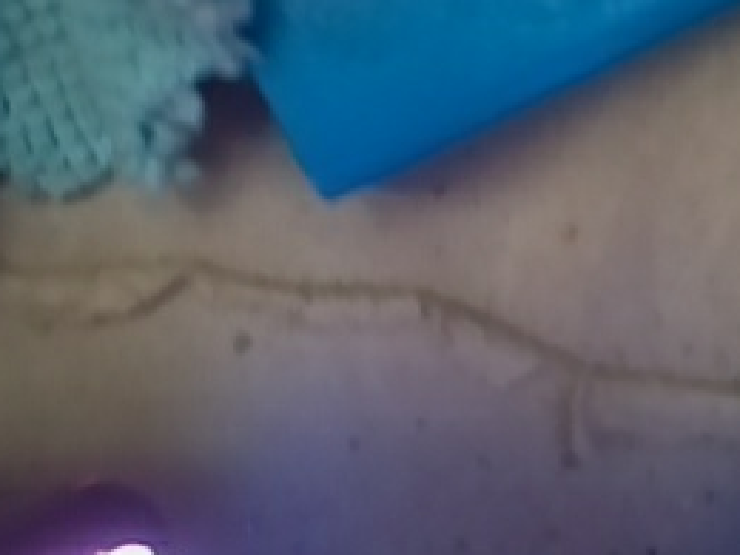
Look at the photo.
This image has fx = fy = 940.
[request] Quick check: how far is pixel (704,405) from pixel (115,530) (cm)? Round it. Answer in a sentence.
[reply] A straight line from pixel (704,405) to pixel (115,530) would be 5 centimeters long.
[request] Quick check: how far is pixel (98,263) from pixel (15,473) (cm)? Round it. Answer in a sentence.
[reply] A straight line from pixel (98,263) to pixel (15,473) would be 2 centimeters long.
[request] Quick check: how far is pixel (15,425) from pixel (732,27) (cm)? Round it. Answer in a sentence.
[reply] A straight line from pixel (15,425) to pixel (732,27) would be 7 centimeters long.
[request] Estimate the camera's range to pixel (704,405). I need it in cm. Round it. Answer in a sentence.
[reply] Pixel (704,405) sits 8 centimeters from the camera.
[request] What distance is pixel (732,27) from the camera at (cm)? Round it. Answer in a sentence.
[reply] Judging by eye, pixel (732,27) is 7 centimeters from the camera.
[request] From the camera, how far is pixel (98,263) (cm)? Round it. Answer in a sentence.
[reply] The estimated depth of pixel (98,263) from the camera is 8 centimeters.
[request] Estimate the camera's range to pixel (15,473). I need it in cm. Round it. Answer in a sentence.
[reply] The camera sees pixel (15,473) at a depth of 8 centimeters.
